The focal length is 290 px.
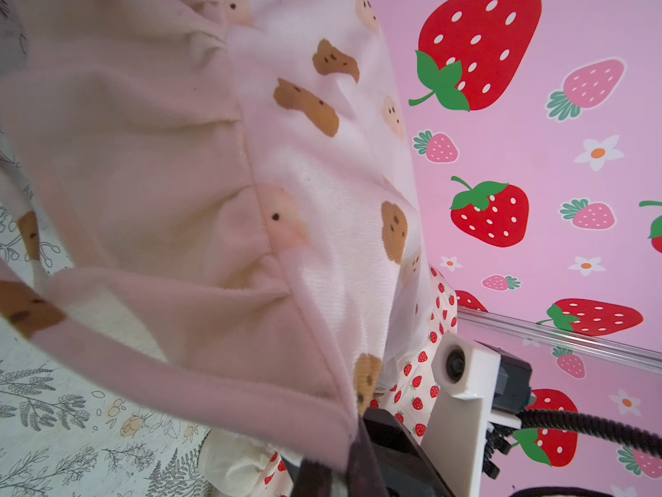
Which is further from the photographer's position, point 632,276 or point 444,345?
point 632,276

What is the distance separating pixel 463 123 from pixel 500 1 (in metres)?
0.176

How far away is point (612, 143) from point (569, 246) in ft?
0.765

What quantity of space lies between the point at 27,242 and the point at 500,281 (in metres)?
0.895

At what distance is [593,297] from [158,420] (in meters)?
0.899

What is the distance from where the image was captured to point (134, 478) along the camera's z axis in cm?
27.4

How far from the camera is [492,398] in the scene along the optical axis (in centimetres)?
15.0

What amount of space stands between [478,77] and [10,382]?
648mm

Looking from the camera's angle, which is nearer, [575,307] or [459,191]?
[459,191]

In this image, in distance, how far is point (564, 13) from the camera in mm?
392

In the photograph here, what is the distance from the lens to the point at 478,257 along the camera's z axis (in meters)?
0.767

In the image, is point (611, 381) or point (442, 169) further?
point (611, 381)

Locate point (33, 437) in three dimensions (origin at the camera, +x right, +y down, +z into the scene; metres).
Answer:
(-0.207, 0.124, 0.209)

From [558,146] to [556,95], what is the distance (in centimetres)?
8.7

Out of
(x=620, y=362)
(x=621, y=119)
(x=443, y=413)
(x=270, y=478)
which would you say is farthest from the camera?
(x=620, y=362)

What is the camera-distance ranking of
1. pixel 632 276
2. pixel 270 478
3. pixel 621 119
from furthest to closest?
1. pixel 632 276
2. pixel 621 119
3. pixel 270 478

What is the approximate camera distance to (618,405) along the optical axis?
0.688 metres

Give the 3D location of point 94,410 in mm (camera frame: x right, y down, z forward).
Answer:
(-191, 123, 241)

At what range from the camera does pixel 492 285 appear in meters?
0.814

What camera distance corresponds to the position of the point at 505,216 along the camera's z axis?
0.646 m

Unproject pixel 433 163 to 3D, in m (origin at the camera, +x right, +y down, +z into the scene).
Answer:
(0.228, -0.173, 0.640)

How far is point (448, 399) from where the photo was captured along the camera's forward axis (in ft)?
0.517

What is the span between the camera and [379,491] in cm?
6.1
